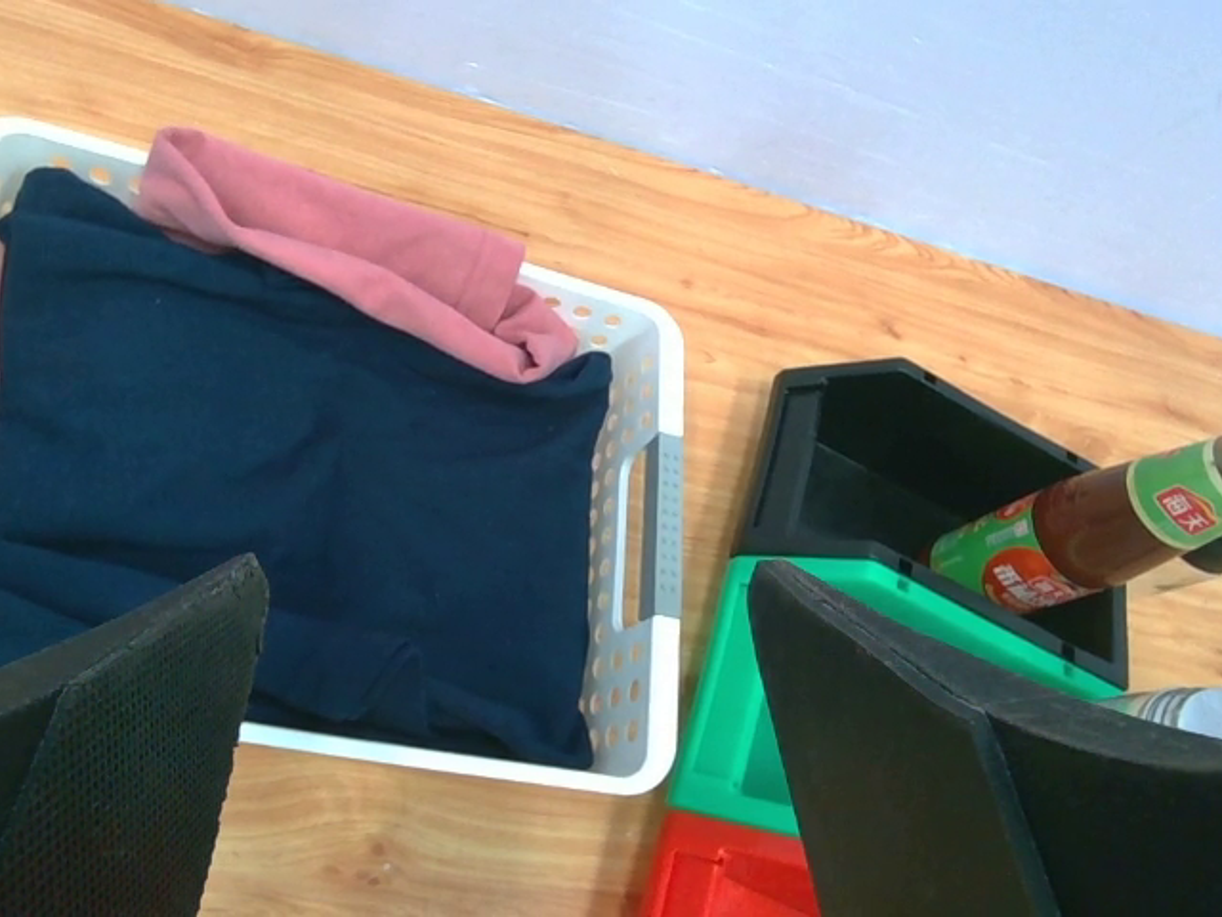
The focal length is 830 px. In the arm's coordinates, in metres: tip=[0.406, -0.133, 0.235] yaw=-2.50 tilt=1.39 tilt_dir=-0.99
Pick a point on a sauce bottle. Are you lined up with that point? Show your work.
Sauce bottle: pixel (1116, 520)
Where the gripper would land if lowered straight down: (382, 723)
Offset right in the image ≈ 0.301 m
Offset up in the image ≈ 0.099 m
Image right, in the arm's axes = (cos(yaw), sin(yaw)) = (cos(-2.50), sin(-2.50)) = (-0.801, -0.598)
Image up, in the arm's axes = (-sin(yaw), cos(yaw)) = (0.598, -0.801)
Move = offset right × image right + offset up × image up = 0.301 × (-0.801, -0.598) + 0.099 × (0.598, -0.801) = (-0.182, -0.259) m
New position = tip + move = (0.406, -0.133) + (-0.182, -0.259) = (0.224, -0.392) m
Distance to move = √((-0.182)² + (-0.259)²) = 0.317 m
Lined up (within 0.02 m)? 0.317 ≥ 0.02, so no
